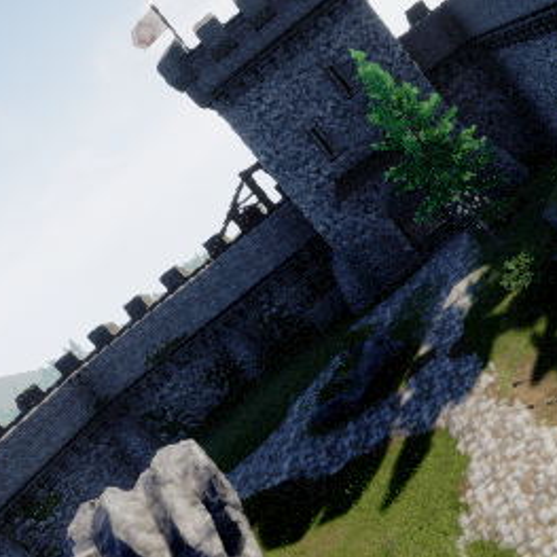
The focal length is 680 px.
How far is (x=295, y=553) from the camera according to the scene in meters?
20.6

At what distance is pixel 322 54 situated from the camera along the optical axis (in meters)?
34.9

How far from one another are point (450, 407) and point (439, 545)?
5613mm

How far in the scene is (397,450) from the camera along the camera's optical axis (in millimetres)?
22510

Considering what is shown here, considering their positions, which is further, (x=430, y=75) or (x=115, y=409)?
(x=115, y=409)

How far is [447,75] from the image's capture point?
37.5m

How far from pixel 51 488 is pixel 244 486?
17.9 meters

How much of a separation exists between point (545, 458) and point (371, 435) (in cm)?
849

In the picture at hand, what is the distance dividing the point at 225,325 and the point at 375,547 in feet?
81.9

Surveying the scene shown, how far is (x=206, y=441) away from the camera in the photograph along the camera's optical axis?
39.6 metres

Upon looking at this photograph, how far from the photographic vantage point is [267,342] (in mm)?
42855

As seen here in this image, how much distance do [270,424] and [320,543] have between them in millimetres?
11886

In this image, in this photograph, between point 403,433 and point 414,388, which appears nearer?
point 403,433

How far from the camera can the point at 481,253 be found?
30.7m

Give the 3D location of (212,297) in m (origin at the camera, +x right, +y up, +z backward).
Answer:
(-3.60, -0.86, -41.79)

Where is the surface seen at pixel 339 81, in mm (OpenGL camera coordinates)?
(3348, 10622, -35134)

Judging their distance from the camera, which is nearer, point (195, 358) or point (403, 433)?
point (403, 433)

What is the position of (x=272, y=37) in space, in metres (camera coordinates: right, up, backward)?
(-0.26, 12.67, -34.38)

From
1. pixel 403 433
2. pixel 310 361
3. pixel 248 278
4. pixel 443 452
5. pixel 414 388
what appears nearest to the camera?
pixel 443 452

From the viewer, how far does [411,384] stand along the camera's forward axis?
82.4ft

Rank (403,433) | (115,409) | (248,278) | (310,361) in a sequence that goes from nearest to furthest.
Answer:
(403,433) → (310,361) → (248,278) → (115,409)

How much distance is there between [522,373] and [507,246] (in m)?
9.96

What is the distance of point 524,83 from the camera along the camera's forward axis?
115 feet
